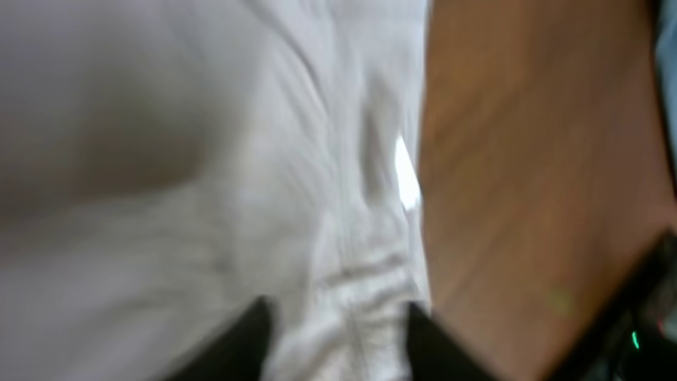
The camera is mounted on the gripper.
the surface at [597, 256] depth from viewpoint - 34 cm
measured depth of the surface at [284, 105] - 17 cm
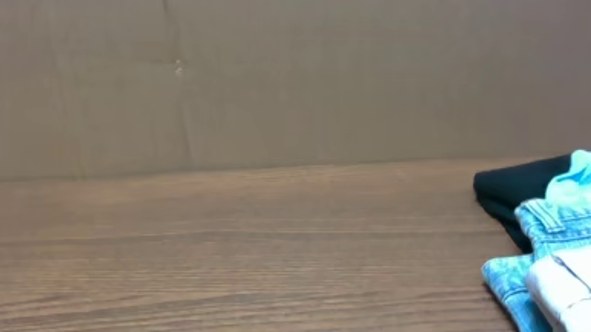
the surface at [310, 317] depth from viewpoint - 38 cm
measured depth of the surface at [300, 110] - 61 cm
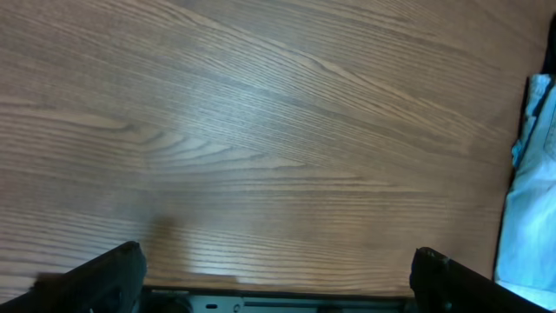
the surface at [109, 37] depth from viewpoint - 33 cm
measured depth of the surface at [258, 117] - 41 cm
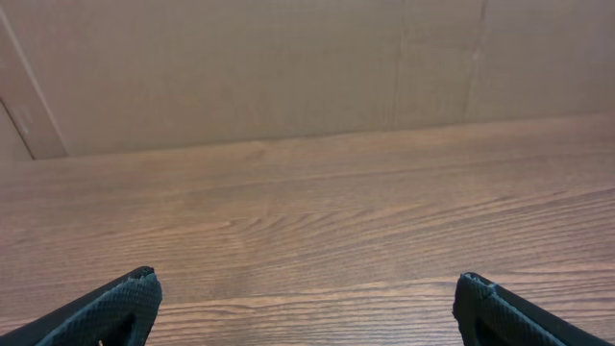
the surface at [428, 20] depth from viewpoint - 53 cm
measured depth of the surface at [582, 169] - 45 cm
